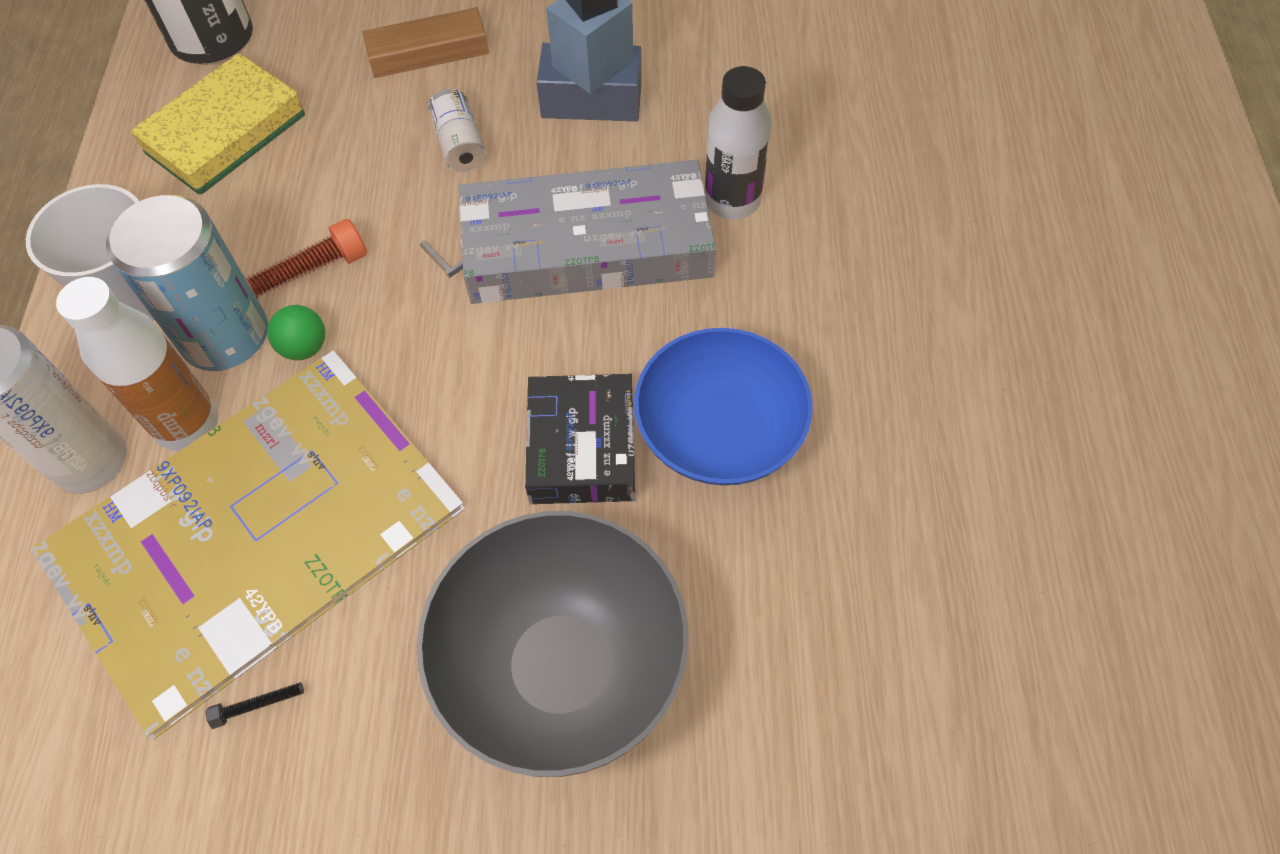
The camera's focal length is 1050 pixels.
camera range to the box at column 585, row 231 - 77 cm
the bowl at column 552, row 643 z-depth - 66 cm
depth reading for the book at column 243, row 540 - 69 cm
